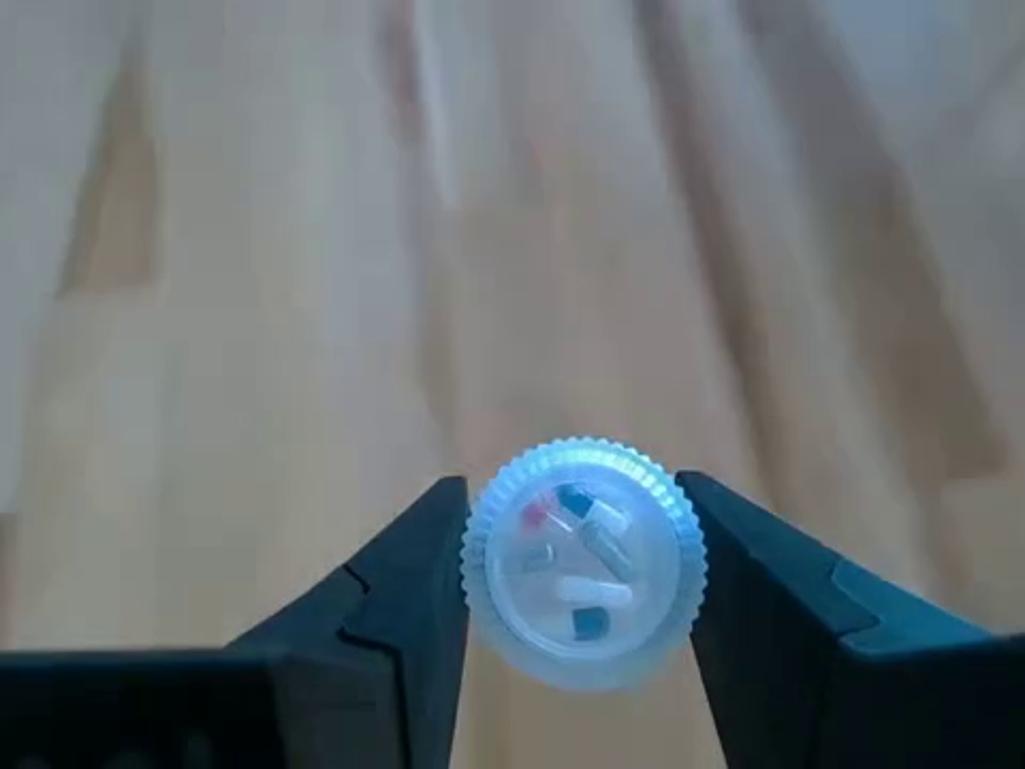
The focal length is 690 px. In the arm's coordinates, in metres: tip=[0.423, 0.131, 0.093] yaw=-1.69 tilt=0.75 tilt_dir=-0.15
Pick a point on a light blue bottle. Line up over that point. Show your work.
Light blue bottle: at (584, 565)
Spot straight below the gripper: (577, 502)
Offset right in the picture ≈ -0.002 m
Offset up in the picture ≈ -0.012 m
Picture right, in the arm's axes = (cos(yaw), sin(yaw)) = (cos(-1.69), sin(-1.69)) = (-0.119, -0.993)
Picture up, in the arm's axes = (-sin(yaw), cos(yaw)) = (0.993, -0.119)
Move = offset right · picture right + offset up · picture up = -0.002 · (-0.119, -0.993) + (-0.012) · (0.993, -0.119) = (-0.012, 0.003) m
Target = tip + move = (0.423, 0.131) + (-0.012, 0.003) = (0.411, 0.134) m
Distance to move = √((-0.012)² + 0.003²) = 0.012 m
Lined up before the move (within 0.02 m)? 0.012 < 0.02, so yes
